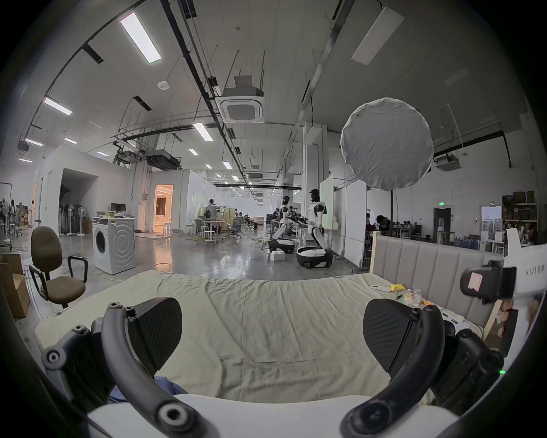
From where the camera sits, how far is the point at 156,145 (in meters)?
5.746

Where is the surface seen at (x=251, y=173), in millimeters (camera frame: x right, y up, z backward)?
(-1148, 2380, -8040)

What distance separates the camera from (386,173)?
118.2 cm

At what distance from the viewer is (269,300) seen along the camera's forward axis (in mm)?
855

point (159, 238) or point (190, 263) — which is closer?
point (190, 263)

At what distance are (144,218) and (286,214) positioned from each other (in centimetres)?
646.6

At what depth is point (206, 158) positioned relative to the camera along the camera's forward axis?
7527 mm

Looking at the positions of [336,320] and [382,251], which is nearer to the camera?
[336,320]

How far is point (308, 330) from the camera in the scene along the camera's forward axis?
0.579 m

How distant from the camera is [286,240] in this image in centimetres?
435.3

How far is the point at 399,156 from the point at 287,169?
23.685 feet

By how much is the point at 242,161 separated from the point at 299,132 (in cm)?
338.7

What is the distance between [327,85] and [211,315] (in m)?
5.850

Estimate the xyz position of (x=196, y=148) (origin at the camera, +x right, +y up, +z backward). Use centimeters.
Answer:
(-388.6, 359.4, -705.3)

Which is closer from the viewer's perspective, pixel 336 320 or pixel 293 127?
pixel 336 320

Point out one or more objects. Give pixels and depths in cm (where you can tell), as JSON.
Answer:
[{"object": "bed", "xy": [267, 319], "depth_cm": 66.4}, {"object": "padded headboard", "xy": [428, 267]}]

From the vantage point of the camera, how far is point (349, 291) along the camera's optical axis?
0.950 m

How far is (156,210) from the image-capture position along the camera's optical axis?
6.461 metres
